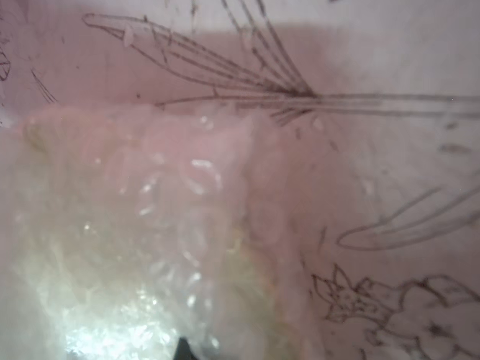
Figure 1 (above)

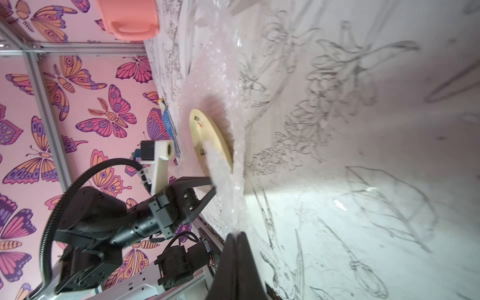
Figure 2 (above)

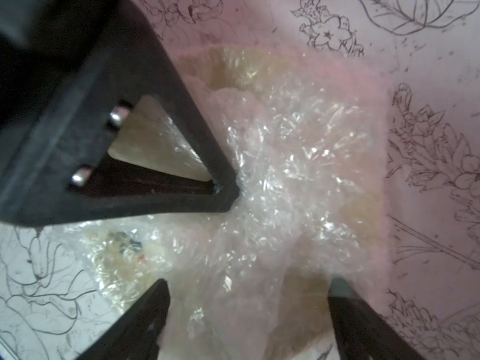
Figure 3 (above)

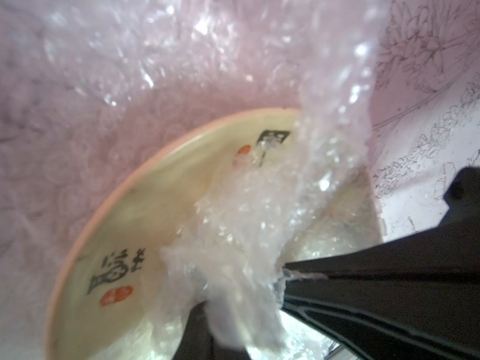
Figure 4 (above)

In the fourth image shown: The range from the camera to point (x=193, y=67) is 7cm.
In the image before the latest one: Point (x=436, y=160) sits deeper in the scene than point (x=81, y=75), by 6cm.
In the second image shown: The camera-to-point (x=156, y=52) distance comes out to 55cm.
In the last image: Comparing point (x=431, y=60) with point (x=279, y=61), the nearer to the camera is point (x=279, y=61).
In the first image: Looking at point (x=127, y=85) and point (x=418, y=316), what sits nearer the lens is point (x=418, y=316).
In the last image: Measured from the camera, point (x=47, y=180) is 5cm away.
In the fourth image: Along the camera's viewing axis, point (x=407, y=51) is 12cm out.
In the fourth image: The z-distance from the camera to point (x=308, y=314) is 9cm.
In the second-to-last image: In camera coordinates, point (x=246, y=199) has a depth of 10cm.
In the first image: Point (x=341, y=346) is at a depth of 8cm.
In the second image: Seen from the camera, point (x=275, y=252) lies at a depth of 21cm.
